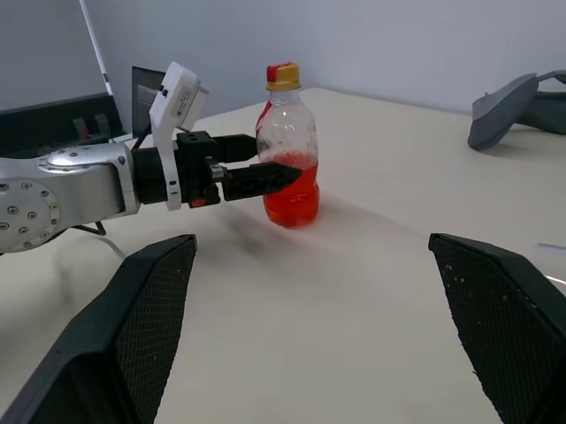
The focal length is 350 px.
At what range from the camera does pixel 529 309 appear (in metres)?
0.06

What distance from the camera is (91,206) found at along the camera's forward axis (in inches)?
10.54

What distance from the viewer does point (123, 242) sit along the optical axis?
0.37 metres

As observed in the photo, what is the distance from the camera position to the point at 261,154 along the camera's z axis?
1.099ft

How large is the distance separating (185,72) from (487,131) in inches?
15.98

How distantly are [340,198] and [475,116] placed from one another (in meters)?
0.24

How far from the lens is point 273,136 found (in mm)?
317

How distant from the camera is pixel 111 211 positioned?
0.920 feet

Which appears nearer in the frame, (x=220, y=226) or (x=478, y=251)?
(x=478, y=251)

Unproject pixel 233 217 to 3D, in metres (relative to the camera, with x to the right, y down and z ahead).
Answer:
(-0.051, 0.007, 0.397)

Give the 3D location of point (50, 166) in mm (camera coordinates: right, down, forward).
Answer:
(-167, -33, 255)

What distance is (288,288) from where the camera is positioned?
298mm

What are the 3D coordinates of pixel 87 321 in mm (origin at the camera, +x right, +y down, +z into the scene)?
(-33, 19, 61)

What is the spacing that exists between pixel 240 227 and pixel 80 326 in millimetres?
319

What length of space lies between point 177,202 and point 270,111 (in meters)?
0.12

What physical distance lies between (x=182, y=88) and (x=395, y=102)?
1.961 ft

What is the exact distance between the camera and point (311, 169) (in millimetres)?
346

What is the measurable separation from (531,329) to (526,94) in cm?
51.2

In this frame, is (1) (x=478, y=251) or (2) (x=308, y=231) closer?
(1) (x=478, y=251)

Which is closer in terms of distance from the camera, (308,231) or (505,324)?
(505,324)

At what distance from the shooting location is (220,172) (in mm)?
284
